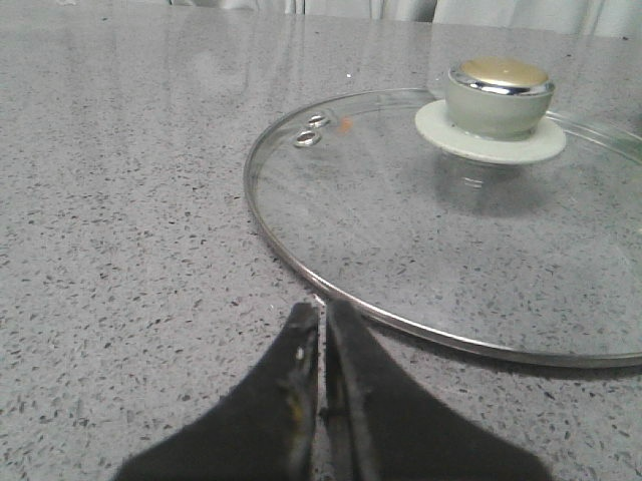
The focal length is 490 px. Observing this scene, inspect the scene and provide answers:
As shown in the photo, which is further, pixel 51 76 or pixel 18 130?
pixel 51 76

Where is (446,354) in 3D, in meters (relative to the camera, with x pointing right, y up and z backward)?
(0.043, -0.046, -0.171)

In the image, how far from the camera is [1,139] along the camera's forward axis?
28.5 centimetres

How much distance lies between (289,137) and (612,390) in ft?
0.699

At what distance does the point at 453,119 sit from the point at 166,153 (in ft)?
0.519

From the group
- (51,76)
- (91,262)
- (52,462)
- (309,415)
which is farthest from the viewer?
(51,76)

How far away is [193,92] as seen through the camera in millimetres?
363

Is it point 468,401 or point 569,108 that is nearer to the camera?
point 468,401

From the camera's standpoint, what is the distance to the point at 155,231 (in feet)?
0.718

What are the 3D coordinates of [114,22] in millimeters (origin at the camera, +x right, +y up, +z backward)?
(-211, 202, -509)

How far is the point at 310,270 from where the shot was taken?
0.200 meters

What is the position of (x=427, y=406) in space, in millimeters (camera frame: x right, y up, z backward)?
(15, -26, -69)

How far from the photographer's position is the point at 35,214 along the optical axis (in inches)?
8.85

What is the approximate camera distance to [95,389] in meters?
0.151

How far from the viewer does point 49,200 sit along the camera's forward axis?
0.769ft

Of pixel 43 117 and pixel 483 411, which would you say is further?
pixel 43 117

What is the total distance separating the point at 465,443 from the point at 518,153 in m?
0.187

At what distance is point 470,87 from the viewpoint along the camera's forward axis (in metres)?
0.219

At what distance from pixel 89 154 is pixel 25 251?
8.7 cm

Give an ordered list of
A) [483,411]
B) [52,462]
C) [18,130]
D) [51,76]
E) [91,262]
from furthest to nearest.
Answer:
[51,76] → [18,130] → [91,262] → [483,411] → [52,462]

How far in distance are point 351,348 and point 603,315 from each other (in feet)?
0.478

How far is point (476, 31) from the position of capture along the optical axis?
0.559m

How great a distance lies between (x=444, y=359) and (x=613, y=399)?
2.10 inches
